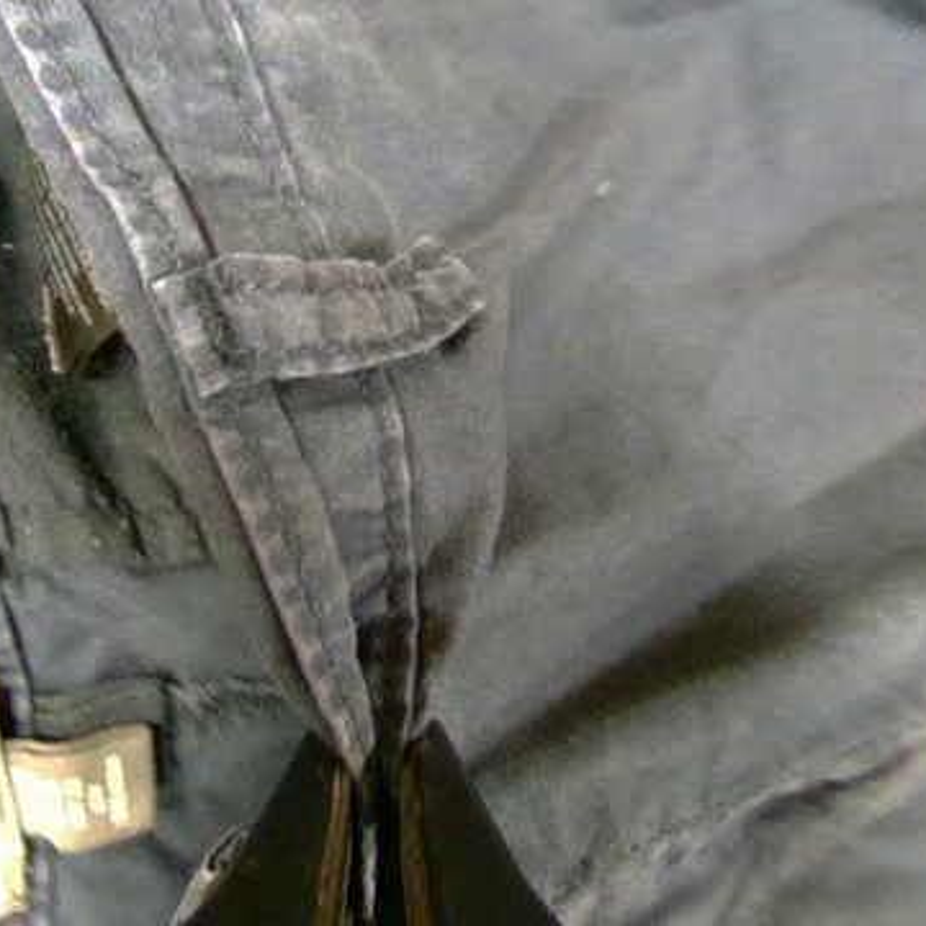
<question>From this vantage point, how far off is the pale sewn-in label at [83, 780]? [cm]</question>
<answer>12.7cm</answer>
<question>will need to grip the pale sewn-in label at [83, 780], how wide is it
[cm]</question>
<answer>2.0cm</answer>
